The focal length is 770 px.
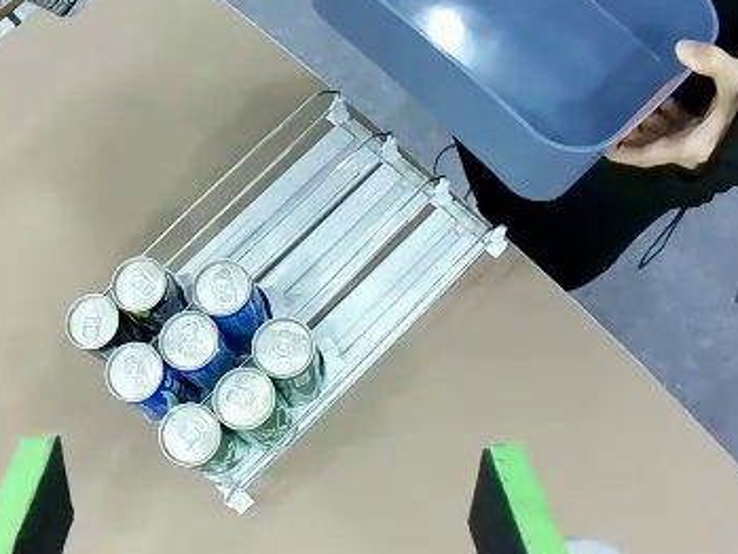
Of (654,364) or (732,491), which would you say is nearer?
(732,491)

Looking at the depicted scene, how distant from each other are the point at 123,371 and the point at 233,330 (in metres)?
0.102

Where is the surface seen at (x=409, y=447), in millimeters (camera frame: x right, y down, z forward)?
(41, 163, 720)

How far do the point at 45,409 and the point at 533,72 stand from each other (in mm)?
582

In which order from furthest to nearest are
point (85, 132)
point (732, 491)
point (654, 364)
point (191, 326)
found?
point (654, 364), point (85, 132), point (732, 491), point (191, 326)

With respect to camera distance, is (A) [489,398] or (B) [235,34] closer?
(A) [489,398]

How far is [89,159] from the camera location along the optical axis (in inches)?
32.99

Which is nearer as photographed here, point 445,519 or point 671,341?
point 445,519

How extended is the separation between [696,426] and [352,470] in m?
0.351

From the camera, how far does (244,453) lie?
0.706m

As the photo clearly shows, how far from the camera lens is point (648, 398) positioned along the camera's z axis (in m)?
0.726

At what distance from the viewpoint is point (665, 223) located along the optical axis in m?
1.743

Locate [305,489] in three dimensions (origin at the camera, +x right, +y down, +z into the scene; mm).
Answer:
(-57, 204, 711)

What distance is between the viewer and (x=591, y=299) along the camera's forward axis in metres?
1.708

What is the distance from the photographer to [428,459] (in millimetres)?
716

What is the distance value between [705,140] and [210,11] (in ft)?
2.072

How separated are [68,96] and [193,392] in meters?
0.433

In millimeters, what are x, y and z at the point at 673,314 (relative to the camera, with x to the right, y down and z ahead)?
(718, 90, 1693)

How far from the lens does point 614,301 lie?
1.706 metres

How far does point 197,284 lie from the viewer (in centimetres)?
63.5

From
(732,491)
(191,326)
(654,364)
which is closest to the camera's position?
(191,326)

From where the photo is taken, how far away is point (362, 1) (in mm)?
523

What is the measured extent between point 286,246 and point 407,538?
32.0 centimetres
